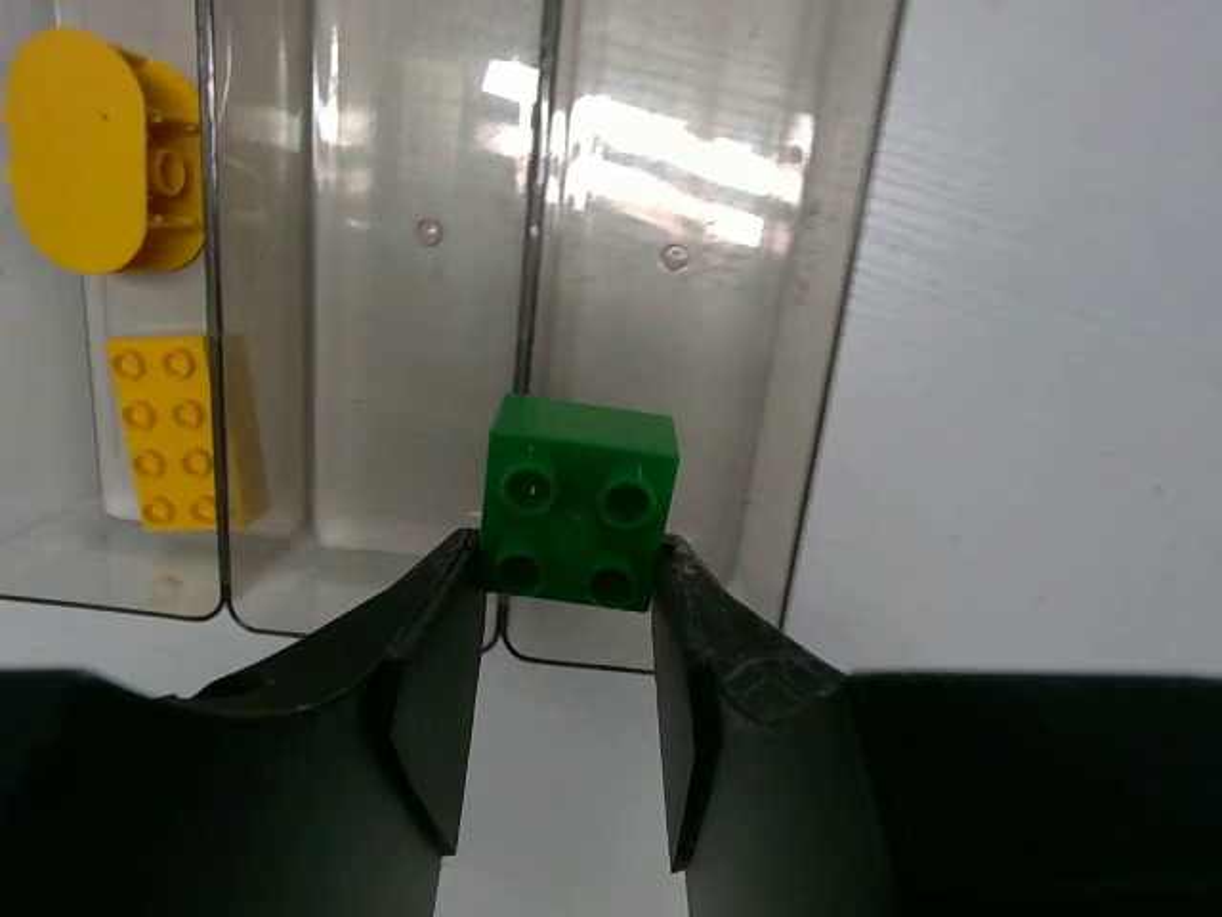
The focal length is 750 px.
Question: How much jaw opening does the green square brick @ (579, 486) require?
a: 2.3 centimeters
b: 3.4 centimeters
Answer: b

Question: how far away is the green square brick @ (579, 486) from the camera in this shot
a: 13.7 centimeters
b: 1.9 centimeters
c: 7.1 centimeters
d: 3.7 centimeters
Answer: a

